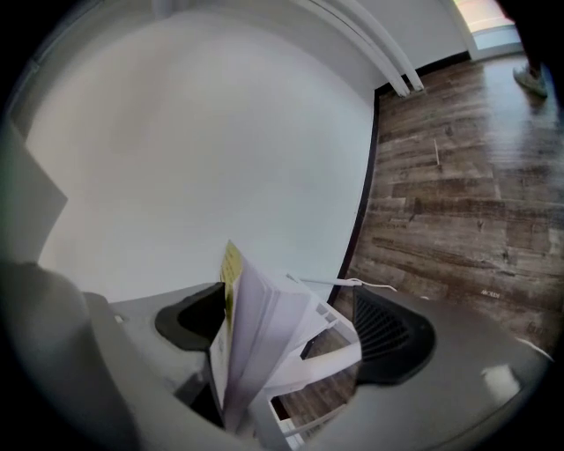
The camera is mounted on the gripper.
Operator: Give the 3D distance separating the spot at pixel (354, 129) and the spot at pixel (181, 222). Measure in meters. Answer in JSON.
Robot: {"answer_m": 1.036}
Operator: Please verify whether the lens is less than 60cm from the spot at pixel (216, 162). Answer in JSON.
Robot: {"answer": true}
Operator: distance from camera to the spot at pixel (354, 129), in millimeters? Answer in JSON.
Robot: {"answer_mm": 674}
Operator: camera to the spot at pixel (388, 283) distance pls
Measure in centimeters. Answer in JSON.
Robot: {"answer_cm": 54.8}
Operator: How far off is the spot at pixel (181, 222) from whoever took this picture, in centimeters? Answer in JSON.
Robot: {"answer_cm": 40.9}
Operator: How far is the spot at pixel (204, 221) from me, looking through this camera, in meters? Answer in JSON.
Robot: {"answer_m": 0.443}
